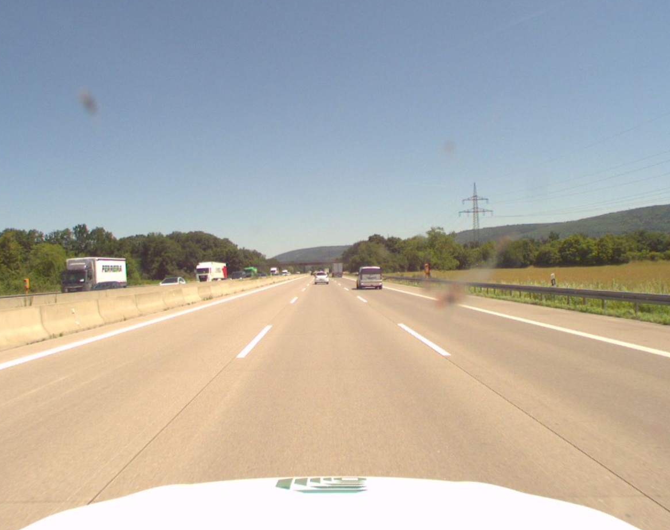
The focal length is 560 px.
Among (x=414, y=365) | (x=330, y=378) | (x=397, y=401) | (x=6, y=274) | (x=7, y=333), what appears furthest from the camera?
(x=6, y=274)

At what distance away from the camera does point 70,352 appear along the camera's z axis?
35.7 feet

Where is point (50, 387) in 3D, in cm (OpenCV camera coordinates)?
(-387, 164, 738)

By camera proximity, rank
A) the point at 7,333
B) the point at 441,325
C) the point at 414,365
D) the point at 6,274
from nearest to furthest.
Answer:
the point at 414,365 → the point at 7,333 → the point at 441,325 → the point at 6,274

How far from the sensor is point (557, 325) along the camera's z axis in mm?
14776

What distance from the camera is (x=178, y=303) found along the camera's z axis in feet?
84.3

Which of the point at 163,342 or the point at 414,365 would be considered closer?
the point at 414,365

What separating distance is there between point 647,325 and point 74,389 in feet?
44.8

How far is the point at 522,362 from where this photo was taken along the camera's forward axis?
8.98m

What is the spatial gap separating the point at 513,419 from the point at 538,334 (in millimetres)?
7679

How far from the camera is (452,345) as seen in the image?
36.3 feet

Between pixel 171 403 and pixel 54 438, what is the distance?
1.51 m

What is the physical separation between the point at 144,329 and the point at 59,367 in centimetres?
594

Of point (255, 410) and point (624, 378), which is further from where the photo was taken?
point (624, 378)

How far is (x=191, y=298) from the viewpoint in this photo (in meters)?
28.7

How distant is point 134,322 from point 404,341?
9.65 m

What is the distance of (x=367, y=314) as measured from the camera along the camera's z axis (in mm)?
19373

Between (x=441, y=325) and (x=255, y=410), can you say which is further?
(x=441, y=325)

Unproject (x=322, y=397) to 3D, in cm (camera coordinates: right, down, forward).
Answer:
(-16, 156, 661)

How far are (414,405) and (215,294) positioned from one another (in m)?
29.9

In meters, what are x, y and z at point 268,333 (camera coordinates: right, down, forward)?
(-1.69, 1.69, 13.78)

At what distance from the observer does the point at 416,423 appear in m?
5.56

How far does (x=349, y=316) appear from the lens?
18450mm
